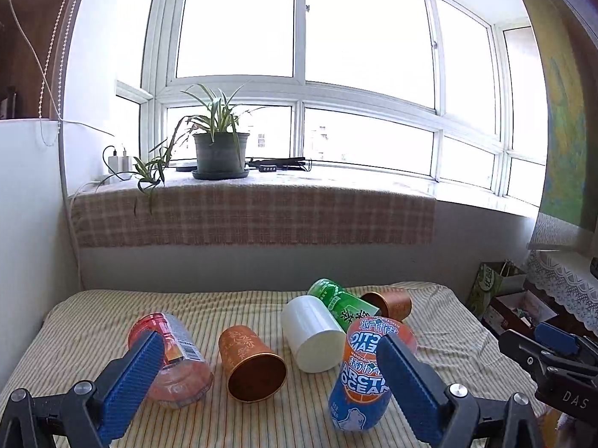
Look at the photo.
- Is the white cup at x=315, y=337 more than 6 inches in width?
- No.
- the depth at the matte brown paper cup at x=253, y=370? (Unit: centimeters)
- 29.7 centimeters.
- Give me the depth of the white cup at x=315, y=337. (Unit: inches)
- 11.5 inches.
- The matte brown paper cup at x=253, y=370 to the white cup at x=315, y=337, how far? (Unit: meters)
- 0.084 meters.
